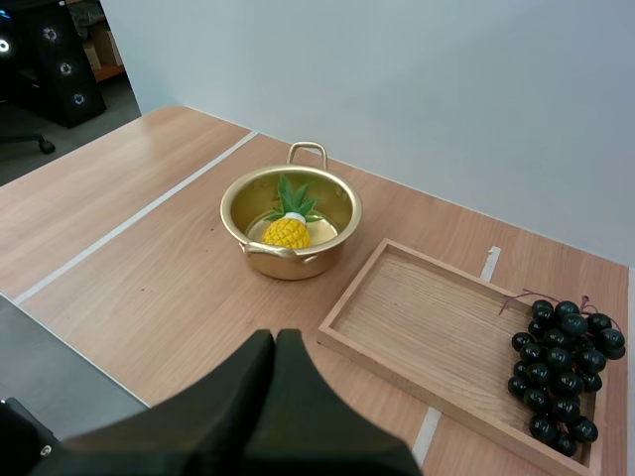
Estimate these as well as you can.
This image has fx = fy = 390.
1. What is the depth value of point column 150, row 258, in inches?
Roughly 19.0 inches.
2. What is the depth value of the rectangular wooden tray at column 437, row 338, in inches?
Roughly 16.0 inches.
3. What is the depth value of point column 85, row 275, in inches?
Roughly 18.1 inches.
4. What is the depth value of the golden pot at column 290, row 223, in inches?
Roughly 18.0 inches.
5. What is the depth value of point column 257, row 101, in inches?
Roughly 25.9 inches.
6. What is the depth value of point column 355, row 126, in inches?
Roughly 23.2 inches.
